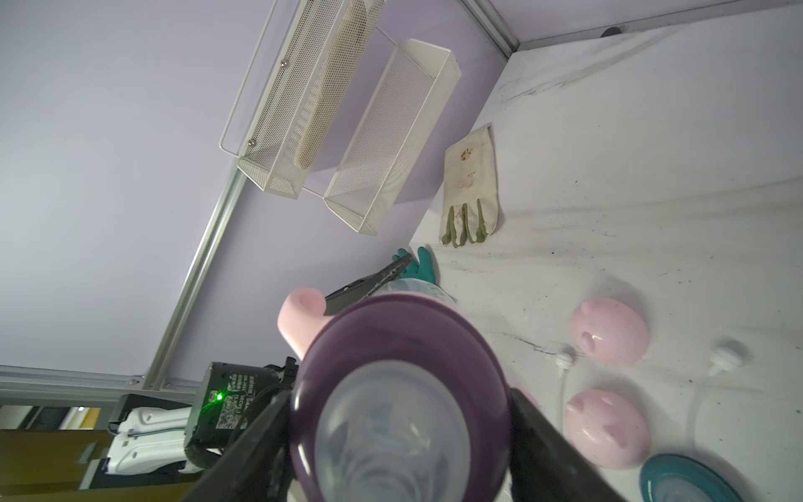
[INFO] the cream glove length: 23.7 cm
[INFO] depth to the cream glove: 55.0 cm
